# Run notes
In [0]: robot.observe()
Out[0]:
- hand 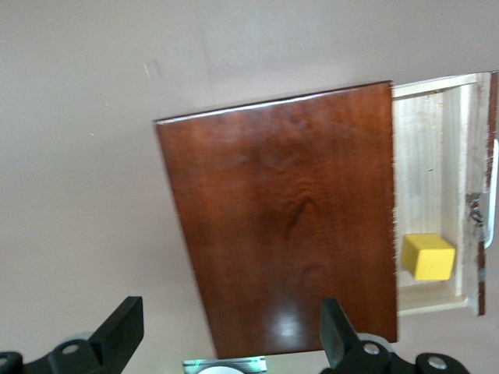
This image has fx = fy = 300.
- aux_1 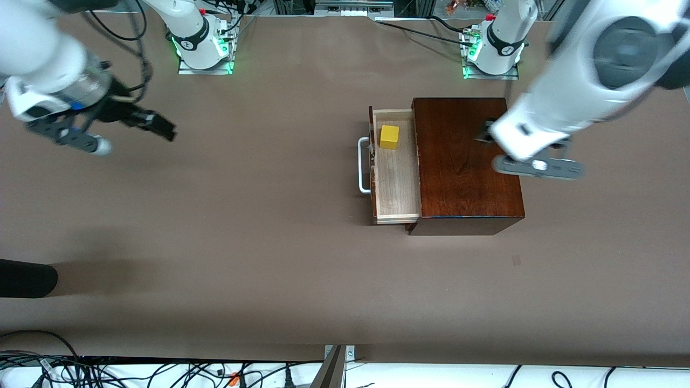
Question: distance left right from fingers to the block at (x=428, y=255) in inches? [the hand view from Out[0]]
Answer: 10.7 inches right.

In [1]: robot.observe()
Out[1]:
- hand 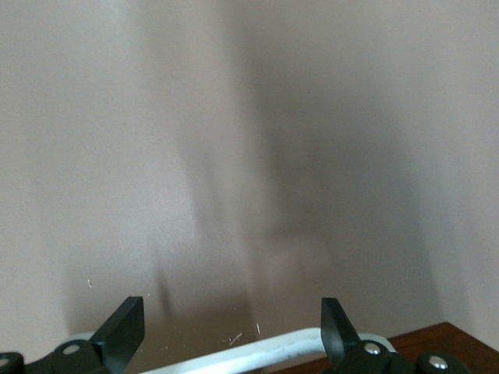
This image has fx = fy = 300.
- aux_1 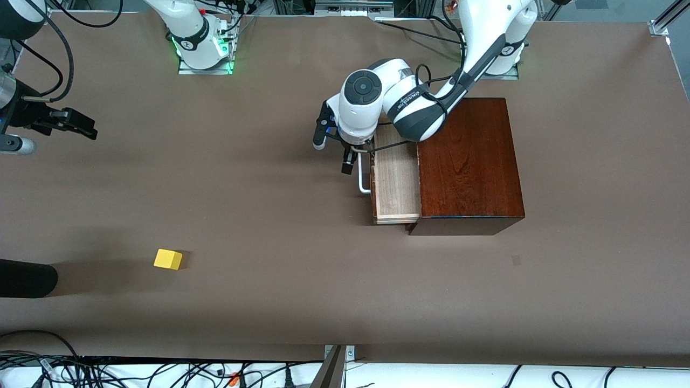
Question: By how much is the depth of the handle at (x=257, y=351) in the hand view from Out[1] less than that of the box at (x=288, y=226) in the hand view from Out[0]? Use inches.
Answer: 7.9 inches.

